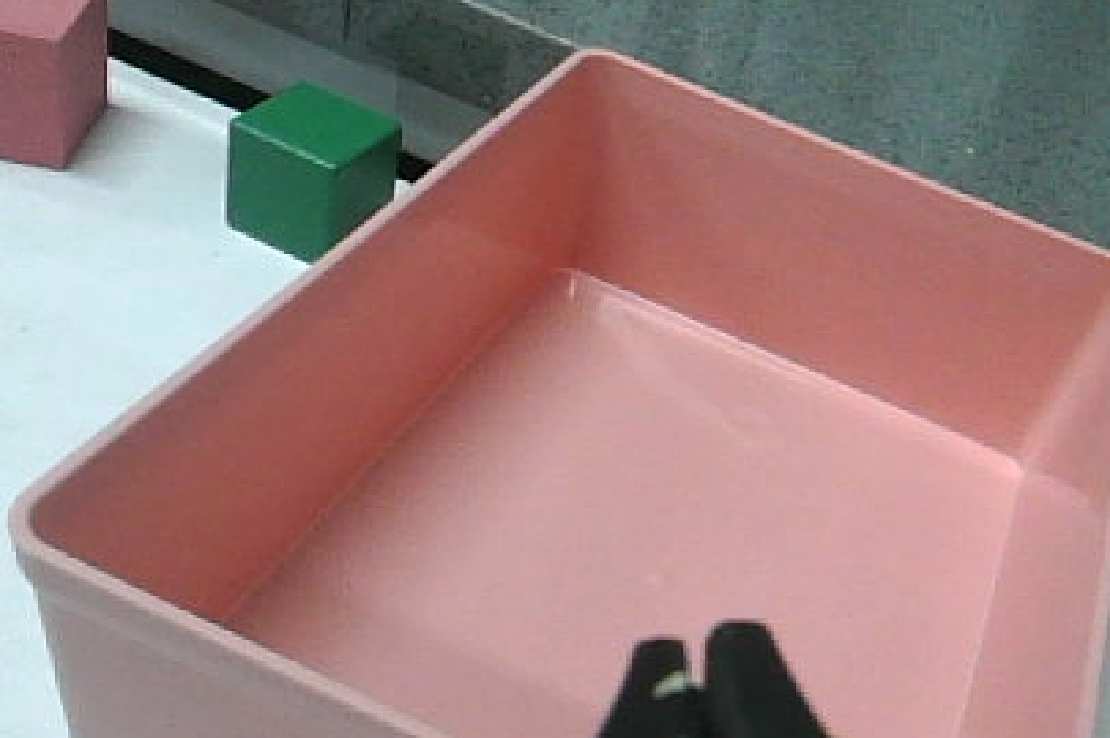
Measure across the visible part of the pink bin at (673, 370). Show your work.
True size ≈ 25.7 cm
Edge pixels: (94, 443), (1108, 591)
Size in pixels = sqrt((1108 - 94)^2 + (591 - 443)^2) = 1025 px
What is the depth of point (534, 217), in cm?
50.5
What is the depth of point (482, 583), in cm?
42.3
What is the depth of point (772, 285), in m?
0.536
